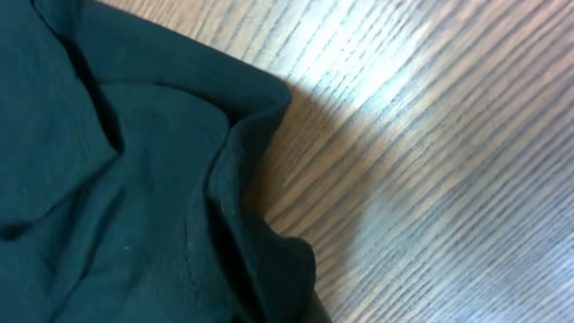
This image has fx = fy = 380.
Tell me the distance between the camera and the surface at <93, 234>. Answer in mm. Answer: Maybe 282 millimeters.
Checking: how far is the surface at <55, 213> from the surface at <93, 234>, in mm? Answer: ~36 millimeters
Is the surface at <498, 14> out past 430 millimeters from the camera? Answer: No.
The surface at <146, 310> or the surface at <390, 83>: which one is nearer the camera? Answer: Pretty sure it's the surface at <390, 83>.
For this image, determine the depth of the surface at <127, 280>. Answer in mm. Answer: Roughly 279 millimeters.
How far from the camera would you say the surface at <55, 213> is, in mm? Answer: It's about 287 millimeters away.
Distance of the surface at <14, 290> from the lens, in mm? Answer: Somewhere near 312 millimeters.
